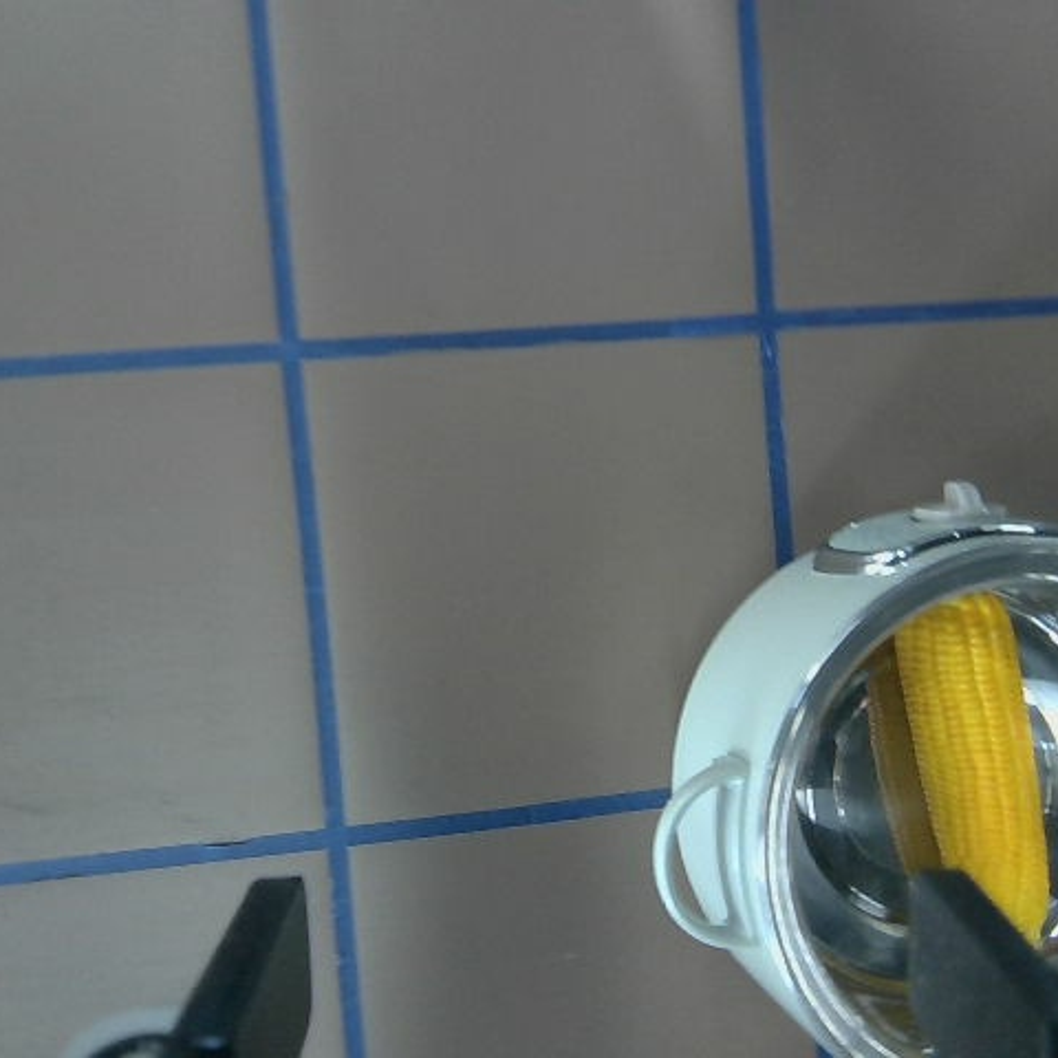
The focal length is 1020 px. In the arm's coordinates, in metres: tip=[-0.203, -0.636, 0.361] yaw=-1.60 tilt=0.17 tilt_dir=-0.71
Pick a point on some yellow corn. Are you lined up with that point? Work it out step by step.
Yellow corn: pixel (959, 660)
Going straight down, the gripper lands at: (472, 666)
Gap right in the picture: about 0.207 m
Gap up in the picture: about 0.007 m
Picture right, in the arm's axes = (cos(yaw), sin(yaw)) = (cos(-1.60), sin(-1.60)) = (-0.029, -1.000)
Picture up, in the arm's axes = (-sin(yaw), cos(yaw)) = (1.000, -0.029)
Move = gap right * picture right + gap up * picture up = 0.207 * (-0.029, -1.000) + 0.007 * (1.000, -0.029) = (0.001, -0.207) m
New position = tip + move = (-0.203, -0.636) + (0.001, -0.207) = (-0.202, -0.843) m
Distance to move = sqrt(0.001^2 + (-0.207)^2) = 0.207 m
Lined up (within 0.02 m)? 0.207 >= 0.02, so no
